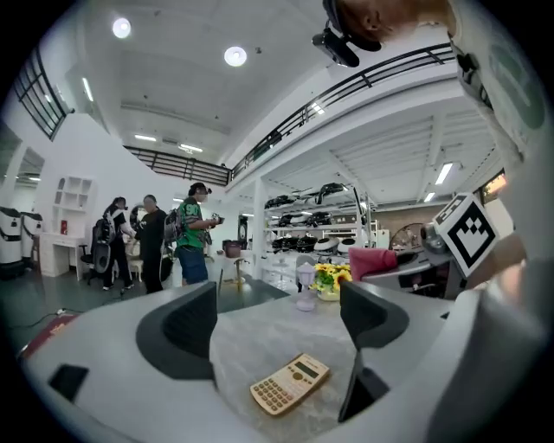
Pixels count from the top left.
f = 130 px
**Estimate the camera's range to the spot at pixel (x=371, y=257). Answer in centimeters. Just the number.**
17

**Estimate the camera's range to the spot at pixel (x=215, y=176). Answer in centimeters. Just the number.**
446

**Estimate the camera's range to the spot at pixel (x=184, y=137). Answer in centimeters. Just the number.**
474

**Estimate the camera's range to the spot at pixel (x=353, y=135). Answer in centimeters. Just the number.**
150

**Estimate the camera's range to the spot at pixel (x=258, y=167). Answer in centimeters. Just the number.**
293

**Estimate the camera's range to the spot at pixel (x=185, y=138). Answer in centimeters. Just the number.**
483

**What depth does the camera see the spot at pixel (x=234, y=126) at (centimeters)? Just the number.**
467

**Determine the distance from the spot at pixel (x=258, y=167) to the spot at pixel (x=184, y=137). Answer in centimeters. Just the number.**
511

